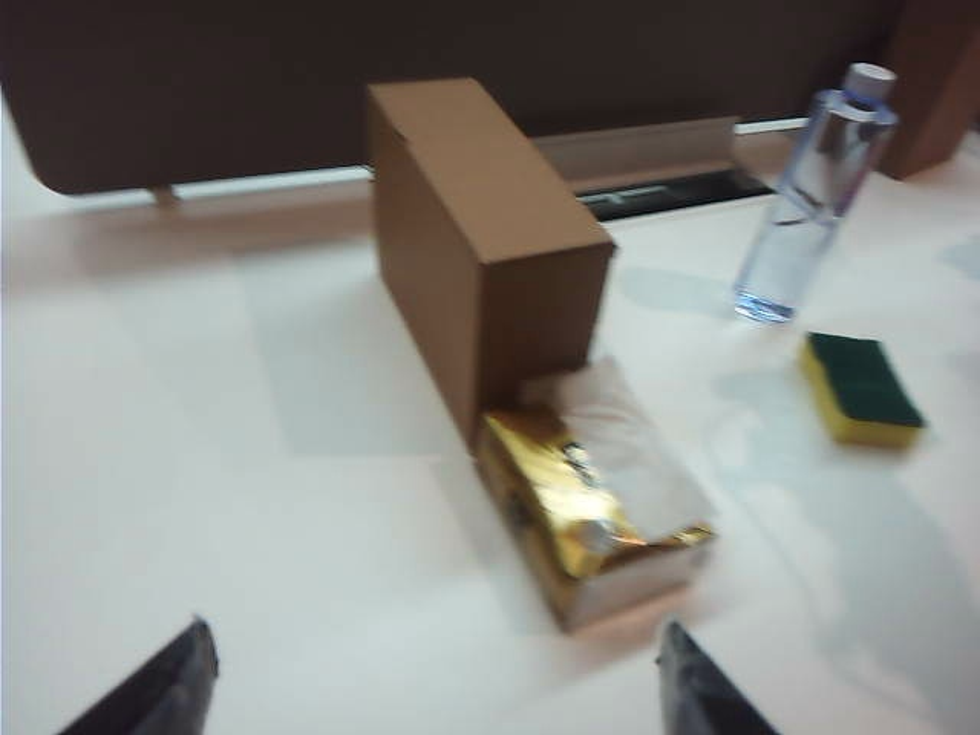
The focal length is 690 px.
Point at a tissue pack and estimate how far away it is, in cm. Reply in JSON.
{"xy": [593, 565], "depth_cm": 39.4}
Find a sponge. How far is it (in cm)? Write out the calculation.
Location: (865, 406)
Endpoints: (824, 334), (888, 447)
Span in pixels = √((888 − 824)² + (447 − 334)²) = 130 px
Actual span ≈ 11.1 cm
Distance = focal length × actual span / span in pixels = 690 × 11.1 / 130 = 58.9 cm
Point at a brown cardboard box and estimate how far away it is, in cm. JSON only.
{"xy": [495, 259], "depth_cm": 39.6}
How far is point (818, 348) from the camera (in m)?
0.608
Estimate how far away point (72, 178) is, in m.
0.623
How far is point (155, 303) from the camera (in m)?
0.588
